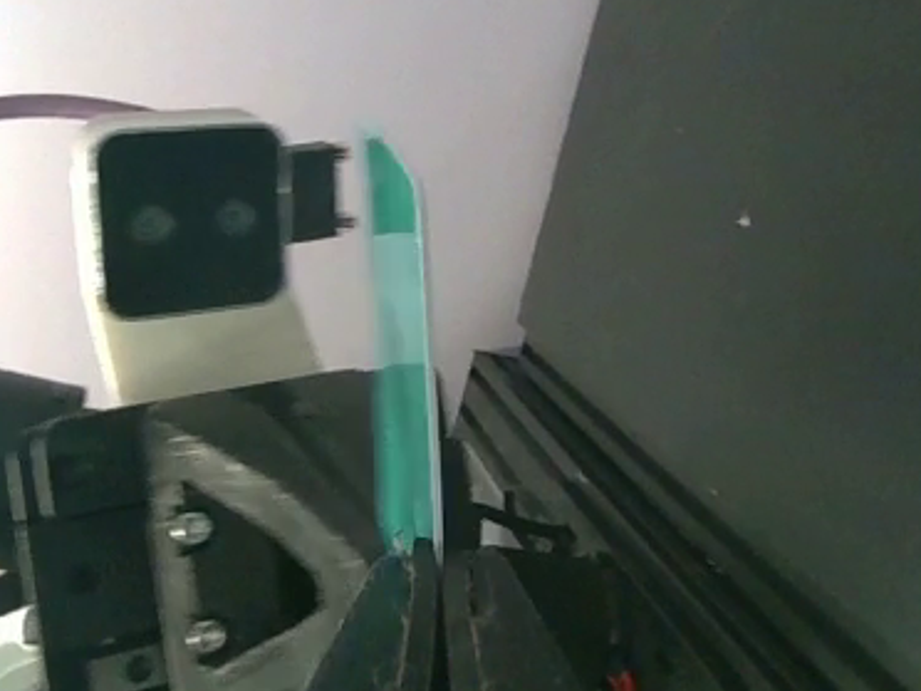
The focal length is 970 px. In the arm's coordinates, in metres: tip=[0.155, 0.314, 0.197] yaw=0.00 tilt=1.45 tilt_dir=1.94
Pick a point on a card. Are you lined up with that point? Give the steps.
Card: pixel (404, 362)
Spot straight below the gripper: right of the picture
Offset right in the picture ≈ -0.015 m
Offset up in the picture ≈ 0.040 m
Picture right, in the arm's axes = (cos(yaw), sin(yaw)) = (cos(0.00), sin(0.00)) = (1.000, 0.000)
Picture up, in the arm's axes = (-sin(yaw), cos(yaw)) = (0.000, 1.000)
Move = offset right × picture right + offset up × picture up = -0.015 × (1.000, 0.000) + 0.040 × (0.000, 1.000) = (-0.015, 0.040) m
New position = tip + move = (0.155, 0.314) + (-0.015, 0.040) = (0.140, 0.354) m
Distance to move = √((-0.015)² + 0.040²) = 0.043 m
Lined up (within 0.02 m)? 0.043 ≥ 0.02, so no
